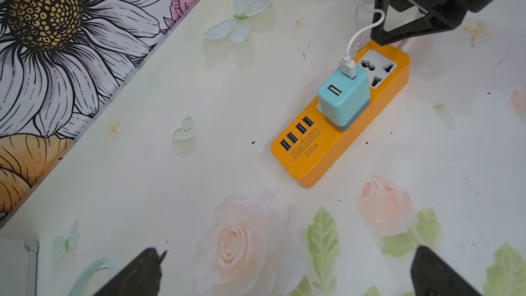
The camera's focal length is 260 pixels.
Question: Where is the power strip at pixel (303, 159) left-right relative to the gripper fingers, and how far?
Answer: right by 1.3 cm

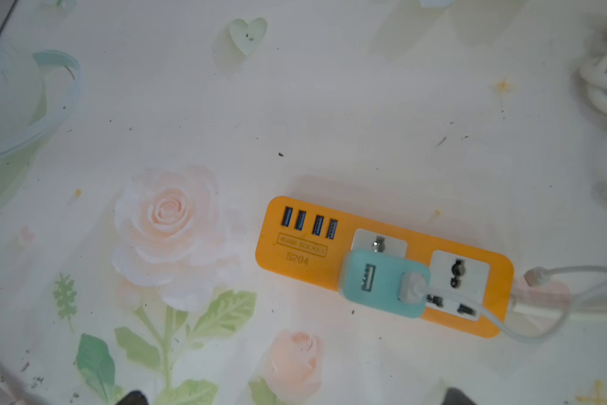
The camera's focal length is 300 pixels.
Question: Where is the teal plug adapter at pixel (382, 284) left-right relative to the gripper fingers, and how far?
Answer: right by 4.3 cm

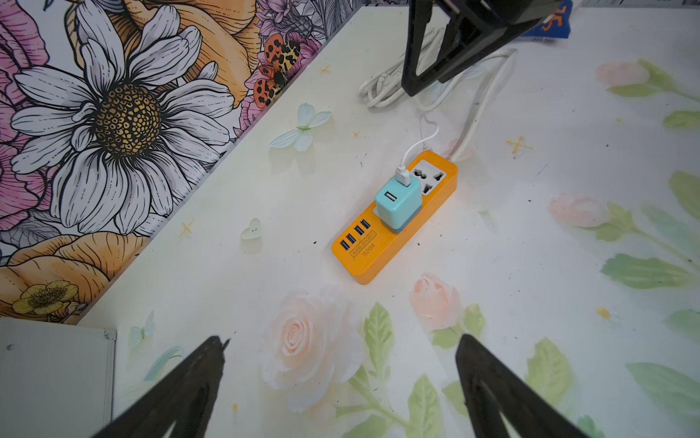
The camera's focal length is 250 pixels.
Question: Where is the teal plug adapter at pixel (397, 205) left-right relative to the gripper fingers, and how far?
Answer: right by 4.9 cm

